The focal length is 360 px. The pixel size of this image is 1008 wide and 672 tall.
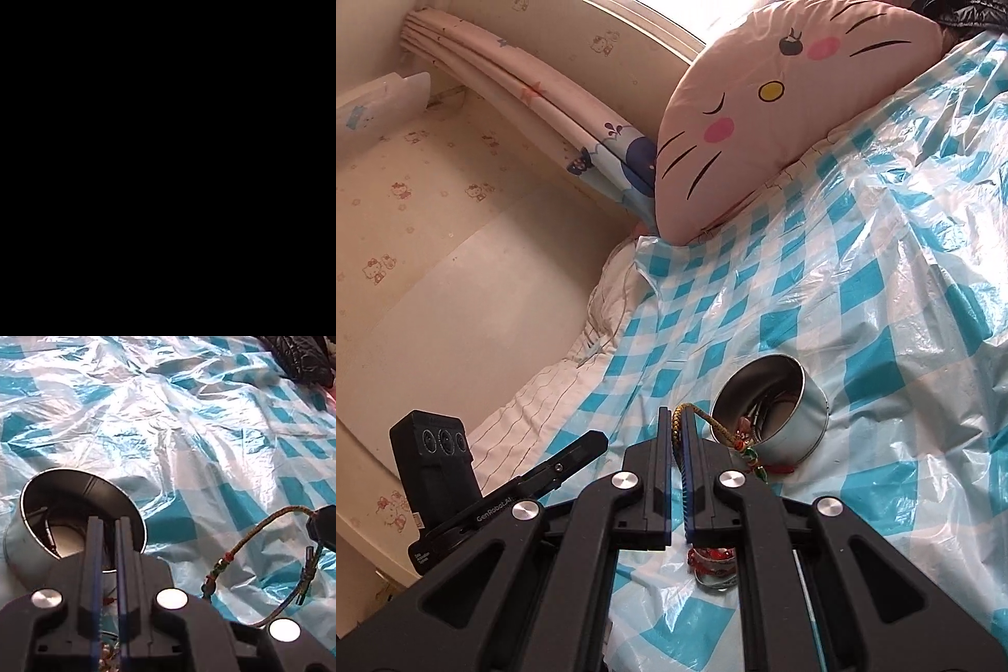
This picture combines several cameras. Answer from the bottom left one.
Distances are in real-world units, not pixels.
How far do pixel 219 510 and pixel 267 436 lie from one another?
214mm

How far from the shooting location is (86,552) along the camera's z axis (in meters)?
0.101

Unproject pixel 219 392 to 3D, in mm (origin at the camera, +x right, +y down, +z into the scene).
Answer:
(99, -202, 635)

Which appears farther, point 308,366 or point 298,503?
point 308,366

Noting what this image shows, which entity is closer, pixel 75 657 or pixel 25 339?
pixel 75 657

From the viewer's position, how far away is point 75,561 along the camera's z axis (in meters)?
0.096

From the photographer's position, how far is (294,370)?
3.000 ft

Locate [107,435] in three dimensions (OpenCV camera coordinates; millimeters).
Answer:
(-67, -76, 390)

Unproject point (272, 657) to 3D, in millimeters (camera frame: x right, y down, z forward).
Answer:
(23, 32, 68)

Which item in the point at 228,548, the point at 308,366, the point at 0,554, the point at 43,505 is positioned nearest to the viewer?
the point at 0,554

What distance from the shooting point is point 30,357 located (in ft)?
1.493

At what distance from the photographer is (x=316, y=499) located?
1.631 ft

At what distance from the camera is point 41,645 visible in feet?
0.230

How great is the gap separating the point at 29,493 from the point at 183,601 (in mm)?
194

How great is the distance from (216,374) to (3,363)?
43.6cm

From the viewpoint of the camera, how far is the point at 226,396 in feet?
2.053

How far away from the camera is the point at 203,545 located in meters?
0.343

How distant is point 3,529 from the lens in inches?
9.92

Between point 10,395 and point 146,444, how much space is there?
16.8 cm

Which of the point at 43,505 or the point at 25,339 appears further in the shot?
the point at 25,339

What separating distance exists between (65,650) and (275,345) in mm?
1040

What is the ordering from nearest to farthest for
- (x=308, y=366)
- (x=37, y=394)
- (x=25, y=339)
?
(x=37, y=394) < (x=25, y=339) < (x=308, y=366)

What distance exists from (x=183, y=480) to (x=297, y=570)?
0.516 feet
